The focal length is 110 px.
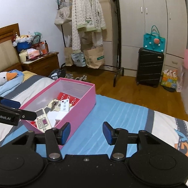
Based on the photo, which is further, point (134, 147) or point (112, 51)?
point (112, 51)

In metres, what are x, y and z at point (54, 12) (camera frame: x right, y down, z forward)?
(-0.622, -1.410, 1.356)

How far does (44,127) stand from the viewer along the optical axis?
34.5cm

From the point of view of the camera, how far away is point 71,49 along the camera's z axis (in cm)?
164.2

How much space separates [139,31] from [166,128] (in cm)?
142.7

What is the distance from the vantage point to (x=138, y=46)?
1405mm

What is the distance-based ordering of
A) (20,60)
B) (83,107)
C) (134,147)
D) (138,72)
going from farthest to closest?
1. (138,72)
2. (20,60)
3. (83,107)
4. (134,147)

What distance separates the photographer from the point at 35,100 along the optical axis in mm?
427

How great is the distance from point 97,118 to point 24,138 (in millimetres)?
384

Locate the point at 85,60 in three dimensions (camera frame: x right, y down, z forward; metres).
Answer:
(-0.132, -0.540, 1.676)

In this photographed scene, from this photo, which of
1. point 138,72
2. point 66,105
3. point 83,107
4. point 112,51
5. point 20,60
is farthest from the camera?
point 112,51

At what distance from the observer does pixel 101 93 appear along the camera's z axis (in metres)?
1.371

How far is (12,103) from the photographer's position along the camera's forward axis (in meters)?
0.183

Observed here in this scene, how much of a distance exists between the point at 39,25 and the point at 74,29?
61.4 cm

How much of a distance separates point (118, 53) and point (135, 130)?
66.88 inches

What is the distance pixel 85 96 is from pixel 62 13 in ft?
5.509

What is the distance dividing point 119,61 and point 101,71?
360 millimetres

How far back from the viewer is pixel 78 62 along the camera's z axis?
5.510 feet

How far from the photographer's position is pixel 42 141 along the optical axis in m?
0.082

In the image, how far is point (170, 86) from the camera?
4.570 ft

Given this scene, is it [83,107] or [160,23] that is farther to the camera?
[160,23]

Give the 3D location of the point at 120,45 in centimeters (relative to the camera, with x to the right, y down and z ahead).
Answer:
(41.5, -75.0, 150.9)

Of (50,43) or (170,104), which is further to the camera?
(50,43)
